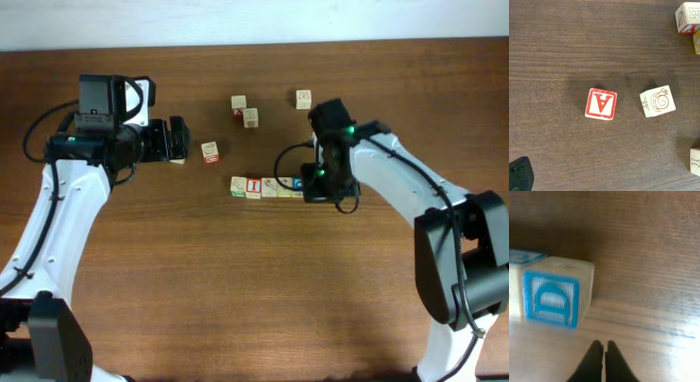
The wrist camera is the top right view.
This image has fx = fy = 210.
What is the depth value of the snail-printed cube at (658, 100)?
0.238 m
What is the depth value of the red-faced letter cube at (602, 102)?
0.231 m
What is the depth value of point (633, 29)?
0.280 m
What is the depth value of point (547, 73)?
0.261 m
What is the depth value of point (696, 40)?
0.277 m
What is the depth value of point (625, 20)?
0.281 m
